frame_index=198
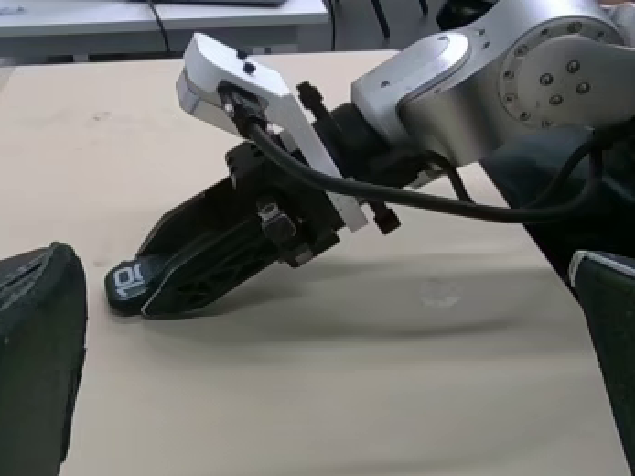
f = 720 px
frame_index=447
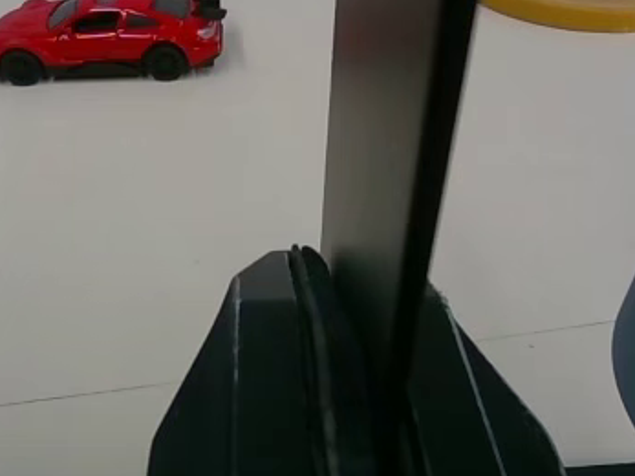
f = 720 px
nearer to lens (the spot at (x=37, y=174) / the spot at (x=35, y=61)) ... spot at (x=37, y=174)
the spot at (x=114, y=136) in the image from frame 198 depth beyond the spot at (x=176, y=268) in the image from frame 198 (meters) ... 0.20
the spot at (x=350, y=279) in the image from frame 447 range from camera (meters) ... 0.08
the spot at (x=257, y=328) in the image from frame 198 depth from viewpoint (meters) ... 0.34
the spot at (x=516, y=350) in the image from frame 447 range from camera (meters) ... 0.19
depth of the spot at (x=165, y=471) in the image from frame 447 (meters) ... 0.06
